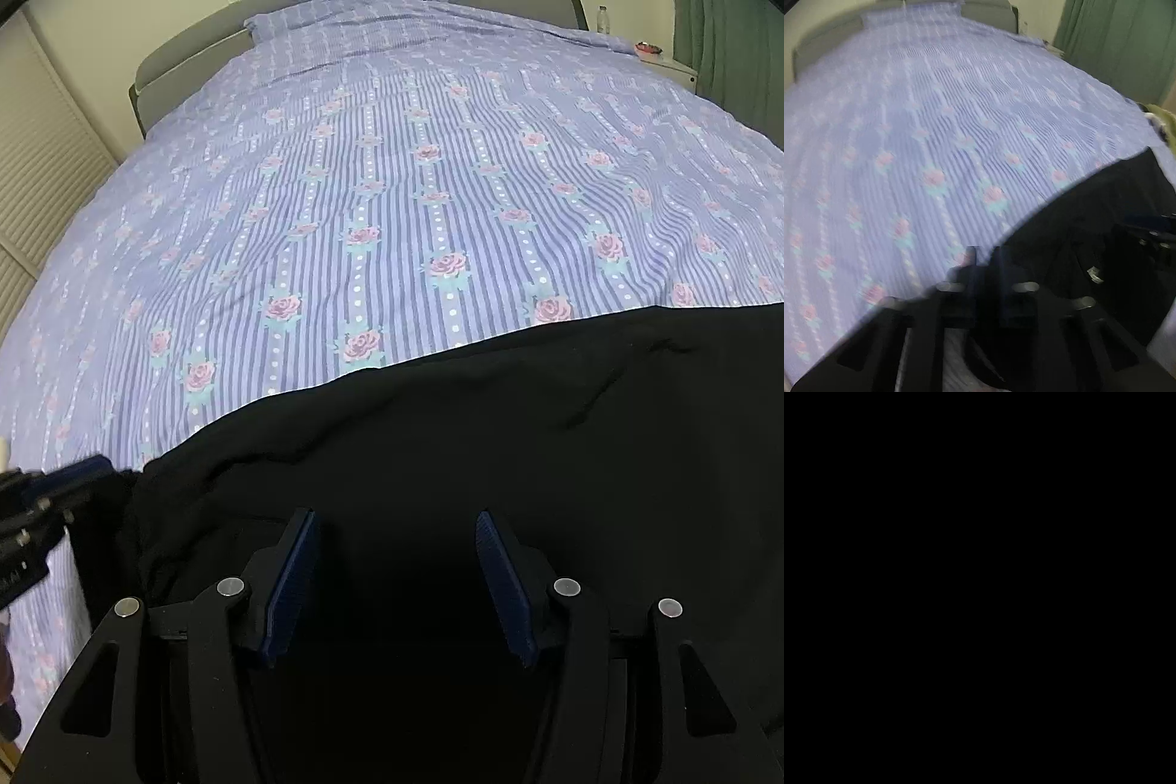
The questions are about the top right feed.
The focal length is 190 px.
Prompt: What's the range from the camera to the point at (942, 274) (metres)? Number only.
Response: 0.150

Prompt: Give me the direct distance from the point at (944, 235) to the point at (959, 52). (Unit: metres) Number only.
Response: 0.560

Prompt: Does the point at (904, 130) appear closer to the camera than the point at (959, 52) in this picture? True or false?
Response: true

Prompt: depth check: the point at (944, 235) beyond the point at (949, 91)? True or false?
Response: false

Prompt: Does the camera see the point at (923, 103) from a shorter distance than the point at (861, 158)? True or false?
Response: false

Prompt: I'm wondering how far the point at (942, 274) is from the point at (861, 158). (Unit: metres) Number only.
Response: 0.178

